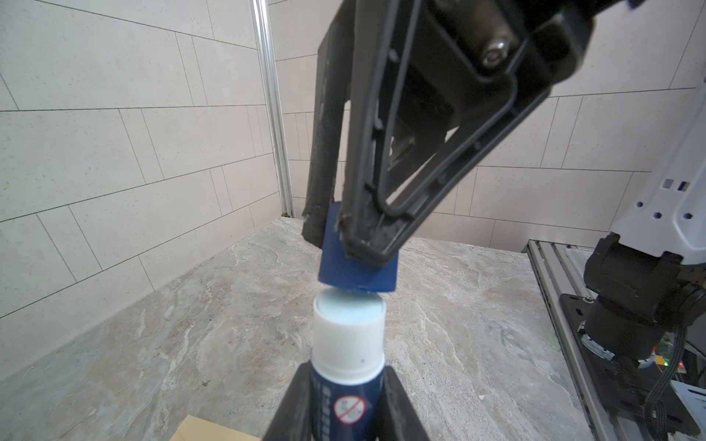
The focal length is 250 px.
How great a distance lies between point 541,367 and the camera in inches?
12.86

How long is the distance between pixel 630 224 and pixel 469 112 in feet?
1.115

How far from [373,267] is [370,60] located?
2.06 inches

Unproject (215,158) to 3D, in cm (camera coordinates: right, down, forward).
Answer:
(-32.6, -18.6, 63.9)

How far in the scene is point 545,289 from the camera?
18.12 inches

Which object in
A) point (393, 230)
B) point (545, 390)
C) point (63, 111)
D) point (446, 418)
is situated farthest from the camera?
point (63, 111)

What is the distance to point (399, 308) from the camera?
0.434m

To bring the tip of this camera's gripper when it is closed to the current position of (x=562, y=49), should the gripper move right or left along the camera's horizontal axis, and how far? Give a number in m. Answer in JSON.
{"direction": "right", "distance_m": 0.065}

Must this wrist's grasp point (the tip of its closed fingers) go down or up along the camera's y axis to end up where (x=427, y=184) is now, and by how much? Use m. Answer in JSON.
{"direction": "up", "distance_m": 0.065}

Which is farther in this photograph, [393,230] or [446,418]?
[446,418]

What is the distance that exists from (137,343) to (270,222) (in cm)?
50.1

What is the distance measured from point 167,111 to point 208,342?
45.6cm

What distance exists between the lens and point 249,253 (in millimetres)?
638

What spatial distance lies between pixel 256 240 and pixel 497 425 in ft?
2.037

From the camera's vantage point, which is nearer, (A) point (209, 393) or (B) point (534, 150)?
(A) point (209, 393)

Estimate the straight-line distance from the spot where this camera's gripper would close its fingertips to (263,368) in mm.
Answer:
304

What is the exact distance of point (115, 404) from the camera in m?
0.313

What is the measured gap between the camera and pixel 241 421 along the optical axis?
28.9cm

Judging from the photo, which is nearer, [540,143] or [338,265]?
[338,265]

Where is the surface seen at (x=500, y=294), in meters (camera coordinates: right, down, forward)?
(0.294, 0.104, 0.452)

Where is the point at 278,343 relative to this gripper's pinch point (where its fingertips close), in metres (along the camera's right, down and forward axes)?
(-0.096, 0.107, 0.289)

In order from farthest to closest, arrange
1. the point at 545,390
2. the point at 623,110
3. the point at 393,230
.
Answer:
the point at 623,110 > the point at 545,390 > the point at 393,230

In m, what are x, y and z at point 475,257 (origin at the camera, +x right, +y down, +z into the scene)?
(0.308, 0.049, 0.562)

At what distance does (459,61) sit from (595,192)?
680 millimetres

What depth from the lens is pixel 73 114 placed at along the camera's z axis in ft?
1.331

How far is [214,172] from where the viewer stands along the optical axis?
25.21 inches

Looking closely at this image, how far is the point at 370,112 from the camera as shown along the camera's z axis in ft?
0.208
